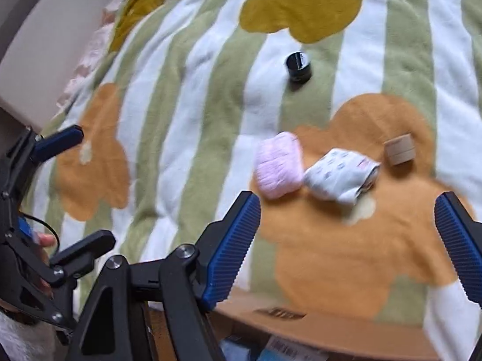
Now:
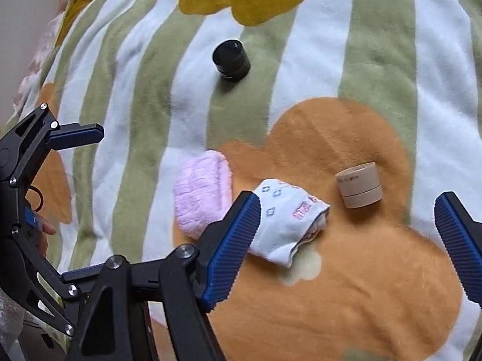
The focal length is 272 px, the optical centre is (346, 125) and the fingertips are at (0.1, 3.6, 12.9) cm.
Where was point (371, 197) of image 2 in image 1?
[409, 155]
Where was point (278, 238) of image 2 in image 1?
[347, 183]
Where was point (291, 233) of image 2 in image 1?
[356, 179]
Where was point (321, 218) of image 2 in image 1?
[375, 171]
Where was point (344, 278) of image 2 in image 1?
[392, 216]
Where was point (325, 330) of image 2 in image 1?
[379, 259]
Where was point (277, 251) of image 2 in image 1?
[347, 192]
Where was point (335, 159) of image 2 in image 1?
[381, 134]
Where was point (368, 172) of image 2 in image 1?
[406, 139]
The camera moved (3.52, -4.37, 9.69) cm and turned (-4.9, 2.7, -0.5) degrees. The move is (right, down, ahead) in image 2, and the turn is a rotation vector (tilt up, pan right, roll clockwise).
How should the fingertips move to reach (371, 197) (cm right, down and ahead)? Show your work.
Match in image 1: (409, 155)
Lens distortion: small
With the camera's turn undone = (409, 155) rotated by (4.9, -2.7, 0.5) degrees = (395, 132)
Disparity in y = 132 - 197 = -65 px
Pixels from centre = 132 - 125 = 7 px
Depth = (focal length * move down - pixels from centre * move ahead) / disparity = (272 * (-4.37) - 7 * 9.69) / (-65) = (-1188.64 - 67.83) / (-65) = -1256.47 / (-65) = 19.3 cm
Right of the camera ~ 1.8 cm
Down from the camera ~ 5.3 cm
From the fingertips = (right, down, depth) - fingertips = (1.8, 5.3, 19.3) - (0.1, 3.6, 12.9) = (1.7, 1.7, 6.4) cm
Between the fingers? no
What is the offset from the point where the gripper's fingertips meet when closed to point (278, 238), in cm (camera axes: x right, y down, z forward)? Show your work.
Match in image 1: (347, 183)
Lens distortion: too large to triangulate
Estimated depth ~ 17.5 cm
Right of the camera ~ -4.8 cm
Down from the camera ~ 7.9 cm
From the fingertips = (right, down, depth) - fingertips = (-4.8, 7.9, 17.5) - (0.1, 3.6, 12.9) = (-4.9, 4.3, 4.6) cm
Between the fingers? no
